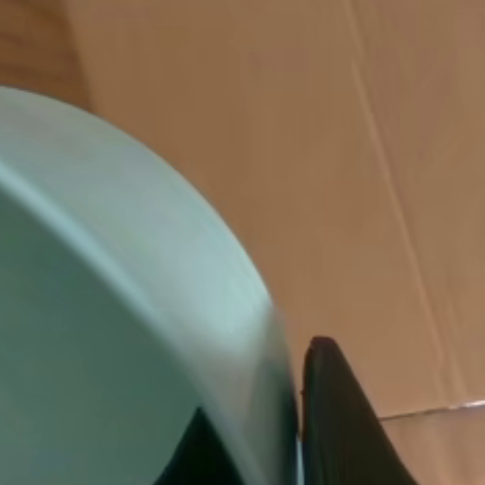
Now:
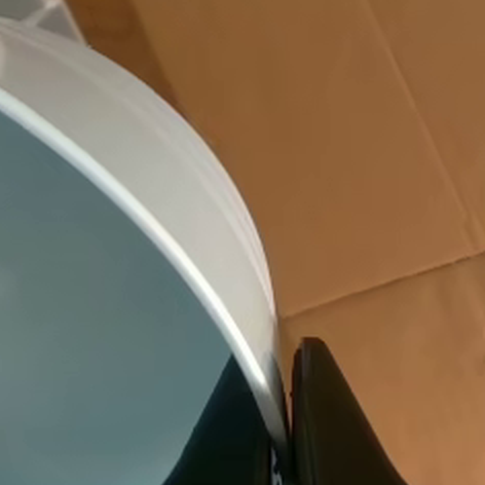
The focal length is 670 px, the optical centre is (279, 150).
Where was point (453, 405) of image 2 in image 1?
out of view
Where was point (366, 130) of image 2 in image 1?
[339, 238]
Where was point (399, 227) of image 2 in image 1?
[362, 360]
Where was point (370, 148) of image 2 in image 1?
[340, 261]
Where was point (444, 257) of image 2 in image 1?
[412, 405]
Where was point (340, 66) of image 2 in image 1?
[317, 157]
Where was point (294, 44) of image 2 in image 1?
[266, 121]
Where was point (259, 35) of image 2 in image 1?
[225, 105]
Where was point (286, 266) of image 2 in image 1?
hidden
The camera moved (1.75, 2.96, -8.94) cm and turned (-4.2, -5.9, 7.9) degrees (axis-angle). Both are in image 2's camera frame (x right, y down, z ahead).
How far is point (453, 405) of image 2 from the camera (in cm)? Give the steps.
In image 1: out of view, so can't triangulate
Depth ≈ 50.3 cm
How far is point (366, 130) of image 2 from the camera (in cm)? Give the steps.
In image 1: (339, 238)
Lens distortion: small
Without the rotation = (339, 238) rotated by (4.2, 5.9, -7.9) degrees = (417, 176)
Shift in x = 417 − 366 = 51 px
Pixels from centre = 417 − 279 = 138 px
Depth = (focal length × move right − pixels from centre × move ahead) / shift = (670 × 1.75 − 138 × (-8.94)) / 51 = (1172.5 − (-1233.72)) / 51 = 2406.22 / 51 = 47.2 cm
